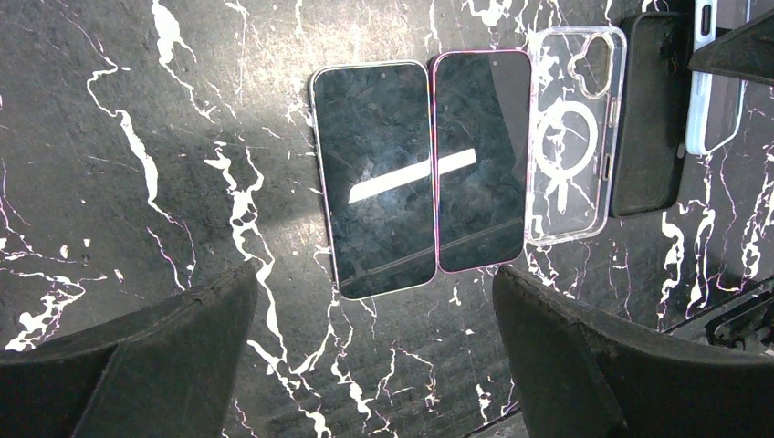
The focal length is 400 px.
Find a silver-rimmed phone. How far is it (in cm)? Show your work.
Location: (374, 178)
Opposite edges: (366, 63), (390, 290)
Size in pixels = sqrt((390 - 366)**2 + (290 - 63)**2) = 228 px
Physical size ~ 14.5 cm
Depth = focal length * physical size / size in pixels = 400 * 14.5 / 228 = 25.4 cm
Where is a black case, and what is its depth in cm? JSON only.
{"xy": [651, 109], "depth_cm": 30.3}
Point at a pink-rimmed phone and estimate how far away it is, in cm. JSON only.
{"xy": [481, 160], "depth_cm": 26.4}
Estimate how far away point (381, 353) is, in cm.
28.7
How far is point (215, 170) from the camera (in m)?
0.222
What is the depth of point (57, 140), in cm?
19.6
